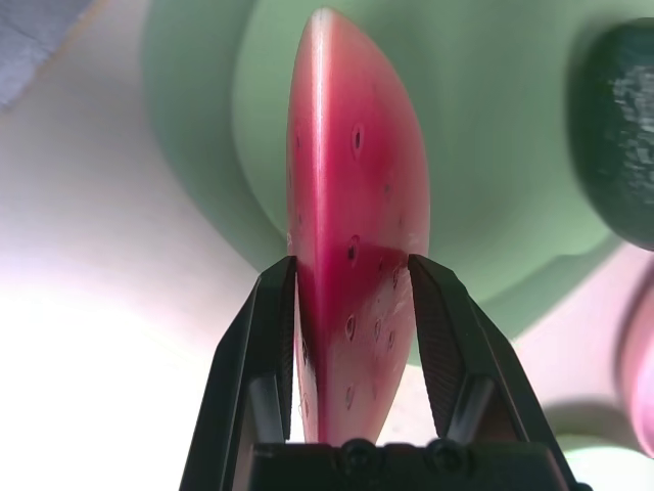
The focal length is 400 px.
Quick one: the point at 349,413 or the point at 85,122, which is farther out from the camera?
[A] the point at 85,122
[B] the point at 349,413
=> [A] the point at 85,122
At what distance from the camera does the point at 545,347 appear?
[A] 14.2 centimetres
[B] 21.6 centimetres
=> [B] 21.6 centimetres
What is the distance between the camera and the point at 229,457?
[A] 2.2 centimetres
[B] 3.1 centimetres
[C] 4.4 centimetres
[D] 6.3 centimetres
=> [D] 6.3 centimetres
